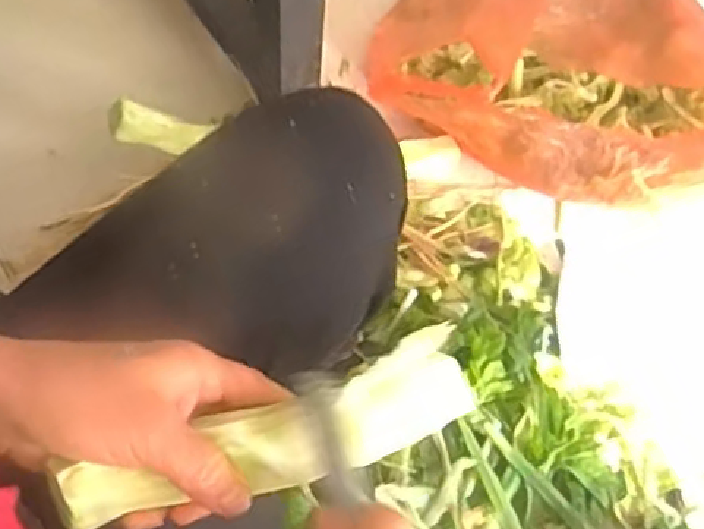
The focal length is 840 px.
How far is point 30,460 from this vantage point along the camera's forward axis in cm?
35.6

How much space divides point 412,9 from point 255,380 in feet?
2.058

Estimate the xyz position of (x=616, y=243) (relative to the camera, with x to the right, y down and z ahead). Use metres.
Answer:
(0.276, -0.022, 0.913)

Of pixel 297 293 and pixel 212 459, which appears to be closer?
pixel 212 459

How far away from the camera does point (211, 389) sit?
1.255 feet

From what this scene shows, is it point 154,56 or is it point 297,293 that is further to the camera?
point 154,56

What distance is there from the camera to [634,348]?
90.0cm

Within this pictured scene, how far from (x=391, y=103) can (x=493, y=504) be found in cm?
40.2

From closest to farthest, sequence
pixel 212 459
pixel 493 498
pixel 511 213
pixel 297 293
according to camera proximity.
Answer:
pixel 212 459 < pixel 297 293 < pixel 493 498 < pixel 511 213

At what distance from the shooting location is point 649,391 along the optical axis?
88.6cm

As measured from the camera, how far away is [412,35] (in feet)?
2.884

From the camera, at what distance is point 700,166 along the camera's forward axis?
0.871 meters

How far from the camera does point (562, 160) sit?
2.934 ft

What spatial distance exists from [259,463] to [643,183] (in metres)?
0.641

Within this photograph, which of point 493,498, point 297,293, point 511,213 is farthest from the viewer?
point 511,213

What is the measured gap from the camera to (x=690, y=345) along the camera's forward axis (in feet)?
2.928

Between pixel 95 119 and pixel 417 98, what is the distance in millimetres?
366

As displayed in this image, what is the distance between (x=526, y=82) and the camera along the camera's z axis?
3.077ft

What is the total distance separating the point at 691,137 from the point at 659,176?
4.9 centimetres

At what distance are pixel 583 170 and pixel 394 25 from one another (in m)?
0.254

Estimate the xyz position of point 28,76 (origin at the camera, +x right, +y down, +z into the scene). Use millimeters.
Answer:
(-386, -224, 972)

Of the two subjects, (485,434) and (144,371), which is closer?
(144,371)

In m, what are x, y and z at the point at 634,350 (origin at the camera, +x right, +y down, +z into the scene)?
(0.287, 0.088, 0.898)
